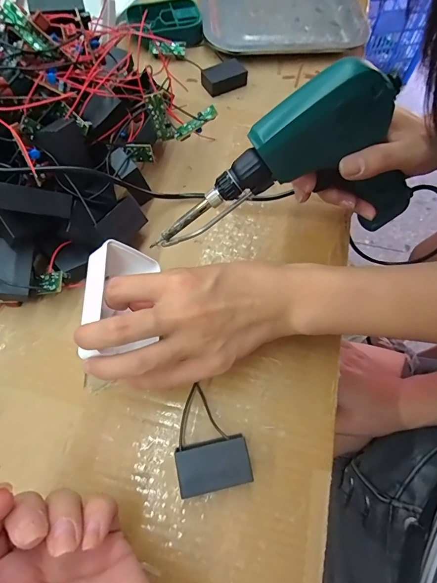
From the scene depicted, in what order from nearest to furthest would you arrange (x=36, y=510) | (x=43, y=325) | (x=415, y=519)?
1. (x=36, y=510)
2. (x=43, y=325)
3. (x=415, y=519)

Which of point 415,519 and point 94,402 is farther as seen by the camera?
point 415,519

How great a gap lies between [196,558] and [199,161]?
0.338 m

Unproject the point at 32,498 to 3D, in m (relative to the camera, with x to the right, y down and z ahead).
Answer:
(-0.094, 0.105, 0.176)

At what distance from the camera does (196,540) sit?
0.733ft

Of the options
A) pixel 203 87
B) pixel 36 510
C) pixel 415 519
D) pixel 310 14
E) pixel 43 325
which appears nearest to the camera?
pixel 36 510

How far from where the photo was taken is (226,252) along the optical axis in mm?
317

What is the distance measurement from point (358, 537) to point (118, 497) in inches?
10.34

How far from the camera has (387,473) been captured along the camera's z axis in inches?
13.76

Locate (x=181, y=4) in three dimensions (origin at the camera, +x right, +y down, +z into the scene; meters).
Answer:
(-0.048, -0.374, 0.454)

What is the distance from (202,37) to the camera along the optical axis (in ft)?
1.432

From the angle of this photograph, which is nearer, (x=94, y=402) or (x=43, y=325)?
(x=94, y=402)

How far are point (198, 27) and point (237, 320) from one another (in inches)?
16.17

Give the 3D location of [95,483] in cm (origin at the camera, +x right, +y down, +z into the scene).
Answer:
(-8.4, 13.1, 23.7)

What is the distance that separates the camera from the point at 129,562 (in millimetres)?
181

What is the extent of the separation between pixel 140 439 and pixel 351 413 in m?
0.215

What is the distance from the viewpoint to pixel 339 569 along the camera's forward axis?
385 mm

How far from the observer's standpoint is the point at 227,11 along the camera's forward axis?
484 mm

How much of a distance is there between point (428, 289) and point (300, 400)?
0.118 m

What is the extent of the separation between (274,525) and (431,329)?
163 mm

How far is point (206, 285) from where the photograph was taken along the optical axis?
0.713ft

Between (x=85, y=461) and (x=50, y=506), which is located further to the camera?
(x=85, y=461)

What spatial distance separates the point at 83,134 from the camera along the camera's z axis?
0.967 ft
